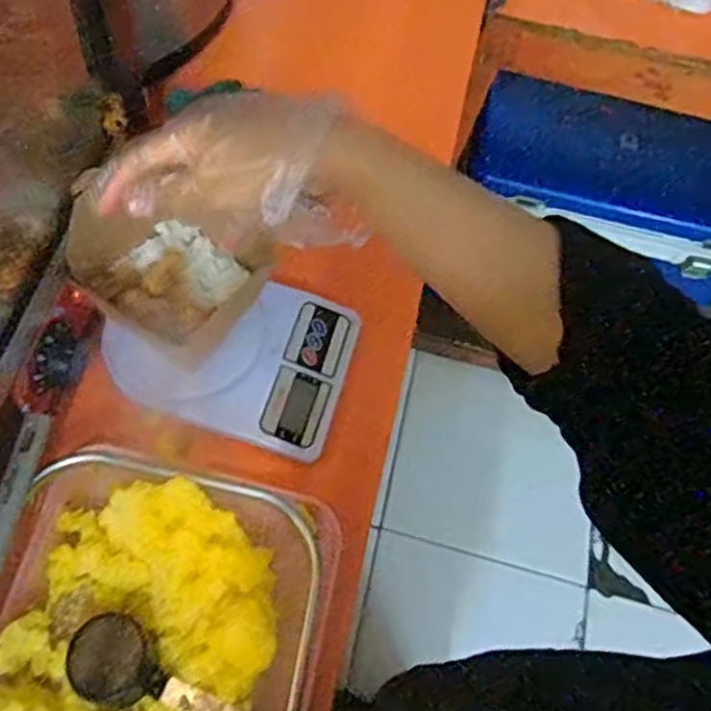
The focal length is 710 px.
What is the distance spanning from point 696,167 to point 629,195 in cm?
7.8

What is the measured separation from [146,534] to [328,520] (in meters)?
0.134

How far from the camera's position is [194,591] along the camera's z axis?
48.9 cm

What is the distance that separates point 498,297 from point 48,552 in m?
0.355

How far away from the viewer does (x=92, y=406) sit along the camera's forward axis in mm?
575

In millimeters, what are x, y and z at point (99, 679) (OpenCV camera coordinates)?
(-172, 214, 460)

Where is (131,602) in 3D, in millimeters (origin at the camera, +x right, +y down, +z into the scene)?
(-163, 176, 497)

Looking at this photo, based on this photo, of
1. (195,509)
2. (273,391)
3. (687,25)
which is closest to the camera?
(195,509)

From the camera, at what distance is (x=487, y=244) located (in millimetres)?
377

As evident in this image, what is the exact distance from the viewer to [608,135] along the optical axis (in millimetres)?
877

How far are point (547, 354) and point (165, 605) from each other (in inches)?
12.26

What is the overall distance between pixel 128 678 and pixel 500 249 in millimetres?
364

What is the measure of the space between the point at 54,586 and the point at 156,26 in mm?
487

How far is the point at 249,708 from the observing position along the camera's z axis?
0.466 m

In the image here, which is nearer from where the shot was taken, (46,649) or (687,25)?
(46,649)

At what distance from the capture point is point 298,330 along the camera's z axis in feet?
1.939

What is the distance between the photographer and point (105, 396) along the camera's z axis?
0.581 meters

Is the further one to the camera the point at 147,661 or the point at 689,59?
the point at 689,59

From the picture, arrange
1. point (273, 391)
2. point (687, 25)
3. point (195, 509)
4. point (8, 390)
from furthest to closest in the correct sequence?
point (687, 25) > point (273, 391) > point (195, 509) > point (8, 390)

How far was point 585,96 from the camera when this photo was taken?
0.848 metres

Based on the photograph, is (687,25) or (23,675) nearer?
(23,675)

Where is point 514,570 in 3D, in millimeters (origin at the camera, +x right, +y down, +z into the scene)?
(113, 159, 550)

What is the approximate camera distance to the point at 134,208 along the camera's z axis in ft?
1.306
